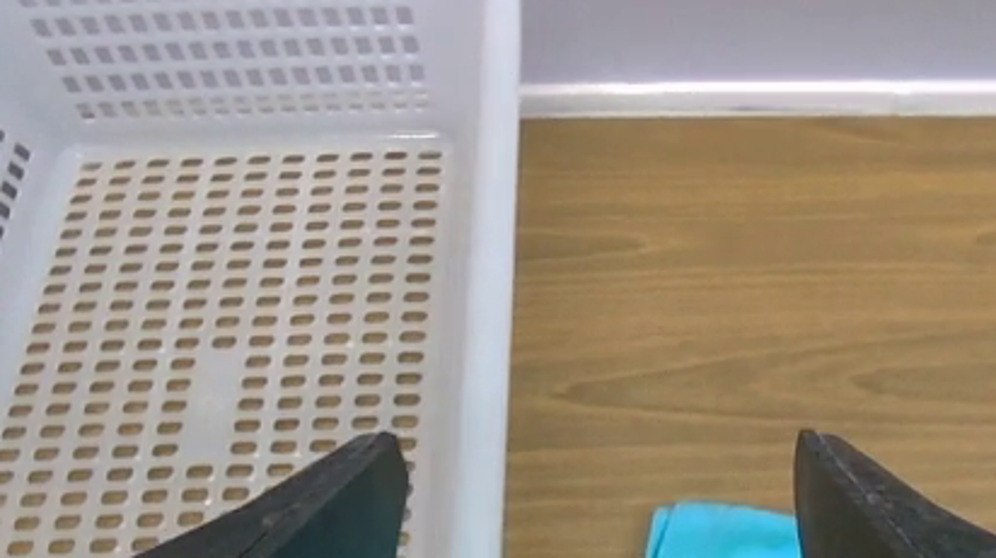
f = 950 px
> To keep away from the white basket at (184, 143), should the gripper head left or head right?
right
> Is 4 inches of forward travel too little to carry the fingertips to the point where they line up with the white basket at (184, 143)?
yes
